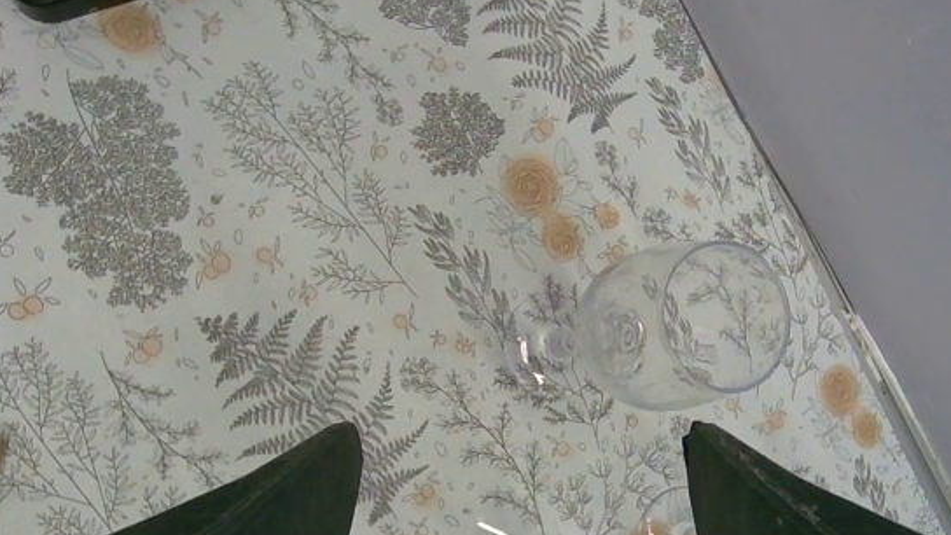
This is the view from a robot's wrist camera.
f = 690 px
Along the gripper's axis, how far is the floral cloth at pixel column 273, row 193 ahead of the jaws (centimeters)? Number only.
25.1
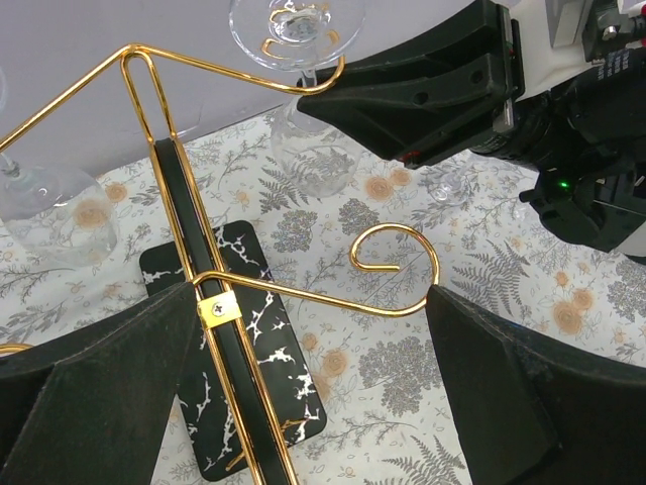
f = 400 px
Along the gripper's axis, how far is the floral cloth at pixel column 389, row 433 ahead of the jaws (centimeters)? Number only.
4.2
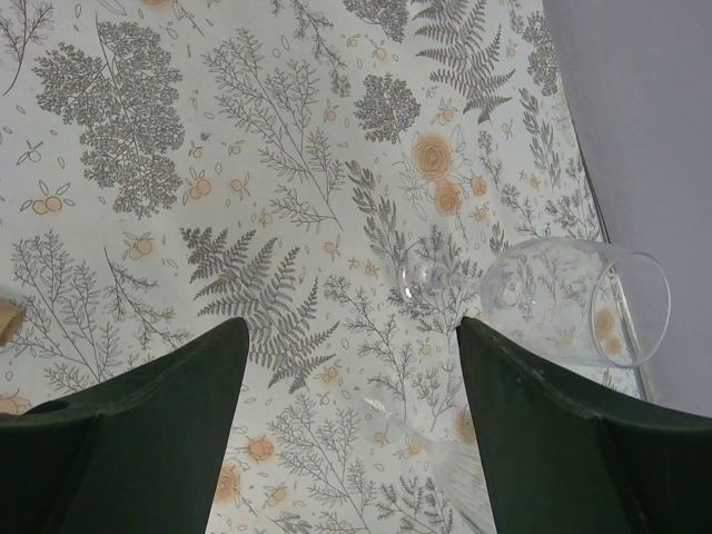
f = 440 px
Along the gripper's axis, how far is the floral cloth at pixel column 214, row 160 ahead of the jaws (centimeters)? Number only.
19.0
